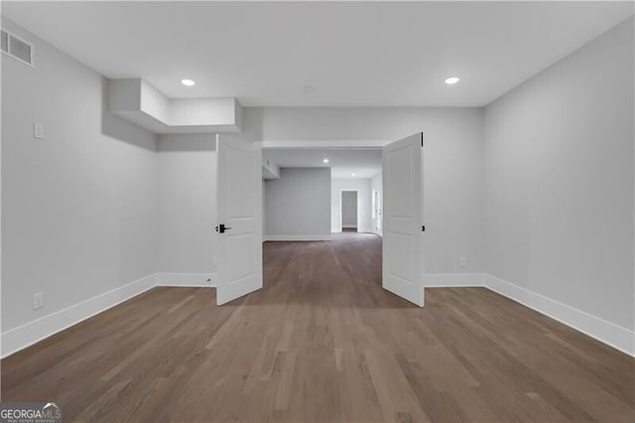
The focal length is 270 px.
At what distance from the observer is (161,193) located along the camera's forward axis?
4.00 meters

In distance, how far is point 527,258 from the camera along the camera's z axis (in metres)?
3.19

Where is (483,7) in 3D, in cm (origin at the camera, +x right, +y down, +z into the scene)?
(125, -153, 202)

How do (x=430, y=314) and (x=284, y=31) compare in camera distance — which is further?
(x=430, y=314)

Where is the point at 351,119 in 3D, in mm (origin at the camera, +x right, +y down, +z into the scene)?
(503, -1350, 3957)

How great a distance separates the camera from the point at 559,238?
2.76 meters

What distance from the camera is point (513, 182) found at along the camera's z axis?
11.2ft

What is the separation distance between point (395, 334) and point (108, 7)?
3.54m

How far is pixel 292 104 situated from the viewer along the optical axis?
3.88 m

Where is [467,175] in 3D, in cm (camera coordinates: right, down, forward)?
(221, -53, 396)

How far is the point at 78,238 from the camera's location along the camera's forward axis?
2760 mm

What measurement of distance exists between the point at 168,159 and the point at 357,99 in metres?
2.89

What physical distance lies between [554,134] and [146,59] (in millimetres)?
4283

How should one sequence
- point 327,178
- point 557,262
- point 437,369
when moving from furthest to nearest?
point 327,178, point 557,262, point 437,369

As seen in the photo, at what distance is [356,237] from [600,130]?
28.1ft

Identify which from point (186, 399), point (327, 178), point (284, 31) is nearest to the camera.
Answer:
point (186, 399)

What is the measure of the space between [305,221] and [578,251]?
26.4ft

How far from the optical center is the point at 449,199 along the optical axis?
395 centimetres

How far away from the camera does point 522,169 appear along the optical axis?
3.26 meters

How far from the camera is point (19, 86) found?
2221 millimetres

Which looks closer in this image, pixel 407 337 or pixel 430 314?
pixel 407 337

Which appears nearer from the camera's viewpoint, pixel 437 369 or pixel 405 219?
pixel 437 369

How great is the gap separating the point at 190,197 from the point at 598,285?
4.72 meters
